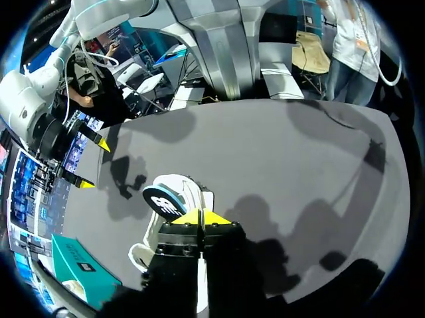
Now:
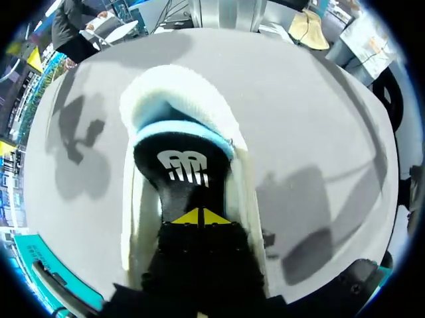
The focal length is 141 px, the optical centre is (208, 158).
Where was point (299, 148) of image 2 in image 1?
[257, 194]
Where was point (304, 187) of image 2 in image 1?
[259, 219]
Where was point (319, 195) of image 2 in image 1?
[273, 225]
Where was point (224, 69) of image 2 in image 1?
[213, 145]
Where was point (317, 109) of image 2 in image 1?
[279, 161]
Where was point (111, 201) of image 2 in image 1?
[148, 221]
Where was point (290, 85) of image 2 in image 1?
[258, 148]
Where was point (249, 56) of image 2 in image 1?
[231, 130]
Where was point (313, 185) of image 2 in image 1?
[268, 218]
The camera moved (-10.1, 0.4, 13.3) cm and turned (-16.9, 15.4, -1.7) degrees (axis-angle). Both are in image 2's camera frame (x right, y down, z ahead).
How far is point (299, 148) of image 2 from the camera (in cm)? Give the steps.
Same point in image 1: (257, 194)
Lens distortion: too large to triangulate
Depth by eye ≈ 15.9 cm
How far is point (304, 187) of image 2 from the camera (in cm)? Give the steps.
Same point in image 1: (259, 219)
Lens distortion: too large to triangulate
Depth by eye ≈ 15.0 cm
